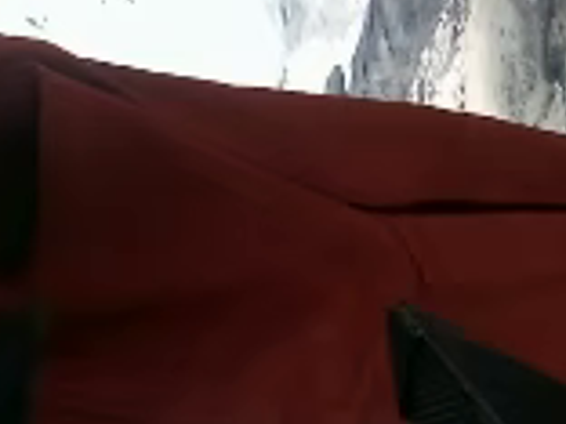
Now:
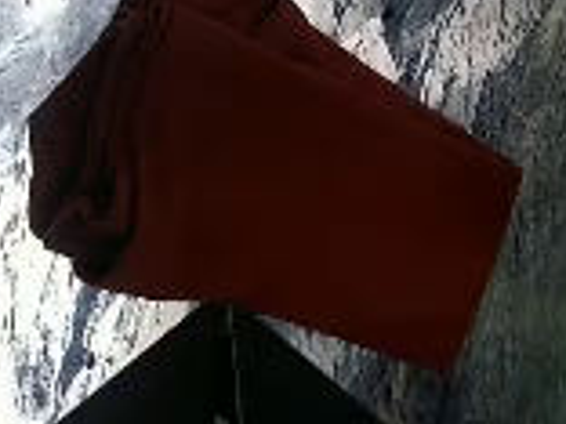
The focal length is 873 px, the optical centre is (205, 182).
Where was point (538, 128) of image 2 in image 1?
out of view
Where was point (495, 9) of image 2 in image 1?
out of view
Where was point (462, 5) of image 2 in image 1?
out of view
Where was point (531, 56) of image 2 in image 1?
out of view
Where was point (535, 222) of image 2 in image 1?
out of view
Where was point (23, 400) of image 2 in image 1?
out of view
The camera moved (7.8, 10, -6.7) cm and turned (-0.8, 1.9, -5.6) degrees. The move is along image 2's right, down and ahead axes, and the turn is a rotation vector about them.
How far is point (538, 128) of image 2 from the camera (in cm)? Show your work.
Match in image 1: out of view, so can't triangulate
Estimated depth ~ 67.0 cm
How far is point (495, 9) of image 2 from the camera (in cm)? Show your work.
Match in image 1: out of view, so can't triangulate
Estimated depth ~ 62.9 cm
